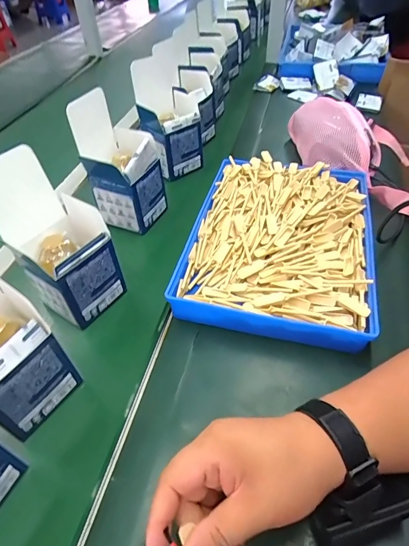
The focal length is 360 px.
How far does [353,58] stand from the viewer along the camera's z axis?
2.886ft

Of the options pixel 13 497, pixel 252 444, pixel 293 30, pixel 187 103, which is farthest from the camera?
pixel 293 30

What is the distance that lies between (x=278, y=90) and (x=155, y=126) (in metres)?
0.429

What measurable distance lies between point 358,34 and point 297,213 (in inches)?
29.24

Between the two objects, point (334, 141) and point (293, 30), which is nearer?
point (334, 141)

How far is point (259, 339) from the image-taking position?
16.14 inches

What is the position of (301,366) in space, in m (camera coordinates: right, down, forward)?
(0.105, 0.102, 0.390)

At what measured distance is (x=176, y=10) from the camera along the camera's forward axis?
1600 mm

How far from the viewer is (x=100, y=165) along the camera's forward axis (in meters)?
0.481

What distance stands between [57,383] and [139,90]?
1.621 ft

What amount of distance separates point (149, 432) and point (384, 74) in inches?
35.58

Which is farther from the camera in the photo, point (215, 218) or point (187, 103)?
point (187, 103)

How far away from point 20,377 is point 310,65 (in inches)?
36.88

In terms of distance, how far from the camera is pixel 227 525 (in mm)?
229

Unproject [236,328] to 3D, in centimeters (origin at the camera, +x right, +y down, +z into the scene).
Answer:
(3.7, 6.4, 41.3)

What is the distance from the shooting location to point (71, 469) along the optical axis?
1.135 ft

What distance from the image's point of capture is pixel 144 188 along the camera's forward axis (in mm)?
521

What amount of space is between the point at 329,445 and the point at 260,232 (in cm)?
28.6

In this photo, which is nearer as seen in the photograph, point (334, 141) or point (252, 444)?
point (252, 444)

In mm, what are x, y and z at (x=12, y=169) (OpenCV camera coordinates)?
(-208, -112, 387)

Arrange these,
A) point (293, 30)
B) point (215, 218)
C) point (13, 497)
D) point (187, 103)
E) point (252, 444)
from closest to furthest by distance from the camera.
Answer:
point (252, 444) → point (13, 497) → point (215, 218) → point (187, 103) → point (293, 30)

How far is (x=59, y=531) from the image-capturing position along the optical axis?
32.8 cm

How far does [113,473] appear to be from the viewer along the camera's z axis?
325 millimetres
